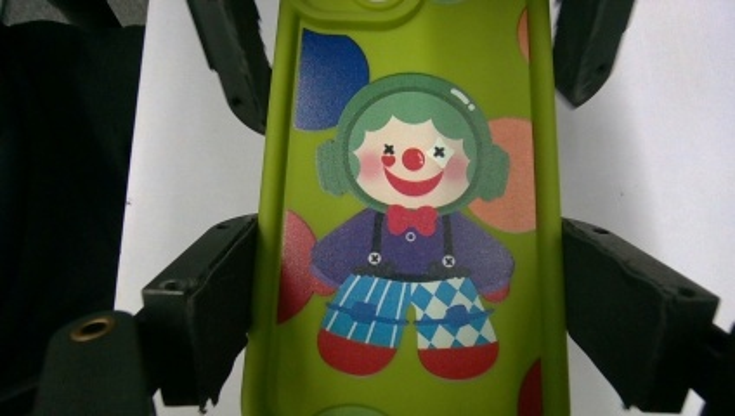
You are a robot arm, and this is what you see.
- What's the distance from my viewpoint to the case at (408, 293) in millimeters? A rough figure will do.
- 78mm.
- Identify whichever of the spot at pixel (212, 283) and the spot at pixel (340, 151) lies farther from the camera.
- The spot at pixel (340, 151).
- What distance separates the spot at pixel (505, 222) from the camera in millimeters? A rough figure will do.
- 80mm.
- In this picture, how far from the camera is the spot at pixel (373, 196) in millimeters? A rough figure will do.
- 82mm.
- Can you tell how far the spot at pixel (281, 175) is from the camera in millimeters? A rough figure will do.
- 82mm.
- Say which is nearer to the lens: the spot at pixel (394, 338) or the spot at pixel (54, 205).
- The spot at pixel (394, 338).
